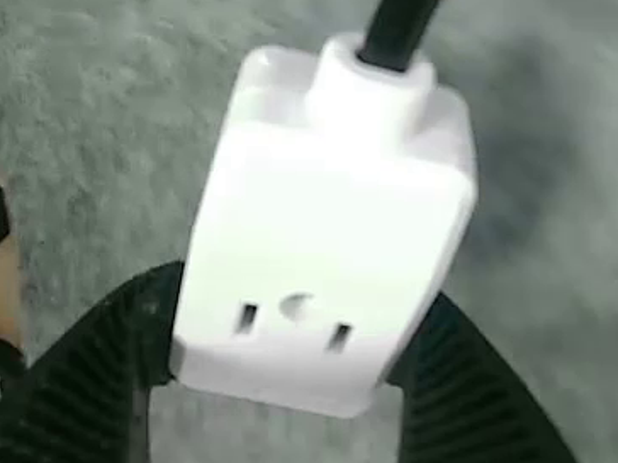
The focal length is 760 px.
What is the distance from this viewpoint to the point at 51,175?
0.158 m

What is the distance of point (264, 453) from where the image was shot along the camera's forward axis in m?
0.191

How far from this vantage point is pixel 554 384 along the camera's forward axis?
0.150 m

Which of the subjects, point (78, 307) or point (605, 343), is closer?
point (605, 343)

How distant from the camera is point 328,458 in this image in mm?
184

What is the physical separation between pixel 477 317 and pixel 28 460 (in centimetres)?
8.6

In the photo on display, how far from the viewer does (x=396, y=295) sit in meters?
0.101

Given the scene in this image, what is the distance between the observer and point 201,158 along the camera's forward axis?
0.144 metres

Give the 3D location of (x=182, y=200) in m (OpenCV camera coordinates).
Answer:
(-0.025, -0.006, 0.151)

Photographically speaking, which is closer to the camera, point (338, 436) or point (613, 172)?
point (613, 172)

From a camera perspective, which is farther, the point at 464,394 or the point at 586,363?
the point at 586,363

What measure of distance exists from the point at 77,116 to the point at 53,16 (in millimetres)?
20

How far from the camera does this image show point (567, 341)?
14.3 centimetres

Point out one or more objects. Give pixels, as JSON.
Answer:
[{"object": "white outlet socket", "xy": [330, 207]}]

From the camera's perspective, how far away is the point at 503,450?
0.093 metres

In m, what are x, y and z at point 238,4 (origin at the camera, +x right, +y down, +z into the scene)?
(-0.012, -0.038, 0.124)

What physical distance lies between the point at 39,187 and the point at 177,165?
1.38 inches

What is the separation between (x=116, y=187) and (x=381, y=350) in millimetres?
72
